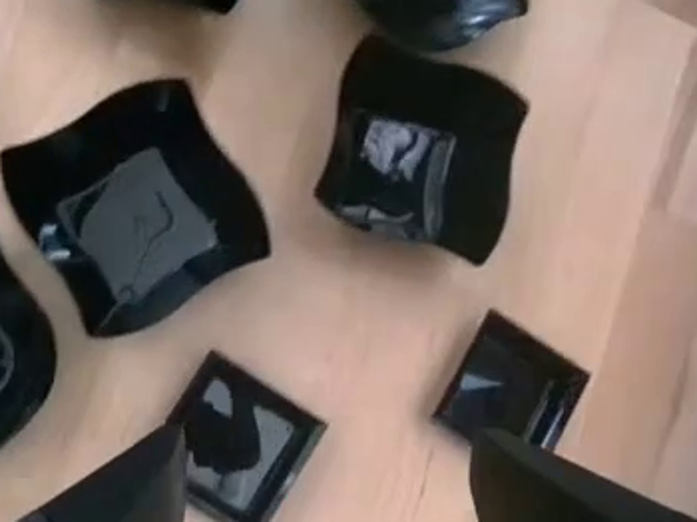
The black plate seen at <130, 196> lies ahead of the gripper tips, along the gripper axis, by 20.6 centimetres.
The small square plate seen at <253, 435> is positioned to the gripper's left.
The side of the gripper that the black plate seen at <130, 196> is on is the left.
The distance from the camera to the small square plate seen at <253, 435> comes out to 29.4 centimetres.
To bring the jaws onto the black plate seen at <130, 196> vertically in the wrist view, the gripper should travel 2.1 centimetres up.
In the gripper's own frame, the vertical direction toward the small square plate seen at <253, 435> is down.
